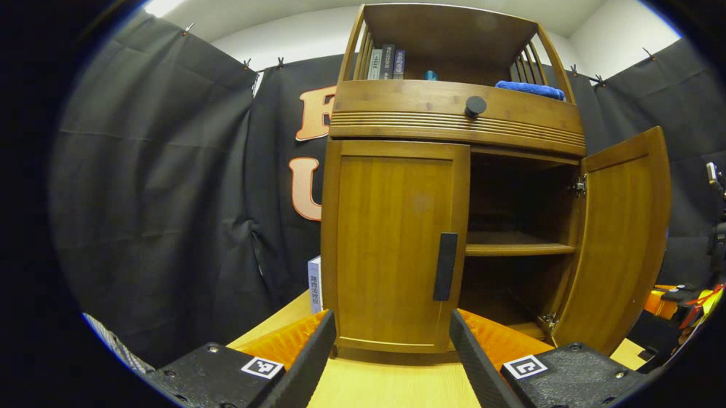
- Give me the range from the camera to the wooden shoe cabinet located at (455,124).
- 403 mm
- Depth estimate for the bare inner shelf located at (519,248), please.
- 401 mm
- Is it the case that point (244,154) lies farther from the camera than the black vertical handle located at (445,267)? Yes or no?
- Yes
